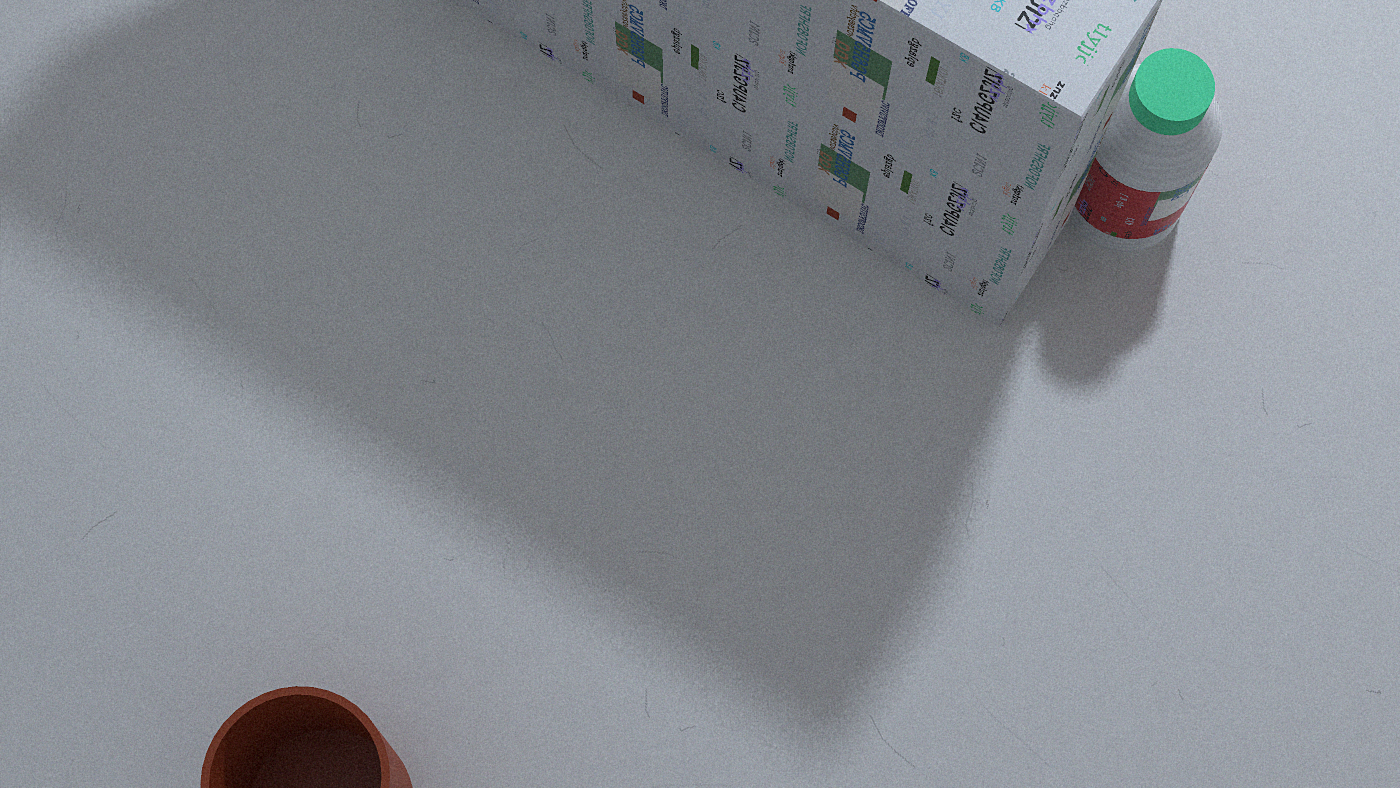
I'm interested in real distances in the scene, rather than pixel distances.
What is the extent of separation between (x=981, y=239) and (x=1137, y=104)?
0.077 m

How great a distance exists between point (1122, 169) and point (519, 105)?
25.8 centimetres

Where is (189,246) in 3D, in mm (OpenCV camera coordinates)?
(-212, -61, 944)

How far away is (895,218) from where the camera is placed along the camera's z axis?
0.902 meters

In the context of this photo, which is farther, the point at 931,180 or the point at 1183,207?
the point at 1183,207

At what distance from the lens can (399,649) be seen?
0.893 metres

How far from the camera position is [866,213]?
0.914 m

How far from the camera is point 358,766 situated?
87.5 centimetres

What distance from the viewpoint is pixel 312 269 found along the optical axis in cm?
94.1

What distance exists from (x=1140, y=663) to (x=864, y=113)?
245 mm

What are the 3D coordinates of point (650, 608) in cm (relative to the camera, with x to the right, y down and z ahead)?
(-2.0, 8.5, 89.9)

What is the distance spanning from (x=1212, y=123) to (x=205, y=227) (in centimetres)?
41.1

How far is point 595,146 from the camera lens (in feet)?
3.147

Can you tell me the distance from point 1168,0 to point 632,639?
14.27 inches

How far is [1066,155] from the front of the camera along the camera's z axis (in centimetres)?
77.0

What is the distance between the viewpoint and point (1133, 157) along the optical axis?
871 mm

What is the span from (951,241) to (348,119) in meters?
0.264

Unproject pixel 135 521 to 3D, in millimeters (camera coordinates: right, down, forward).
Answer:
(-226, 51, 908)

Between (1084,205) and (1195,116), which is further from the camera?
(1084,205)

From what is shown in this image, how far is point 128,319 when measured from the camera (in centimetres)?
93.4
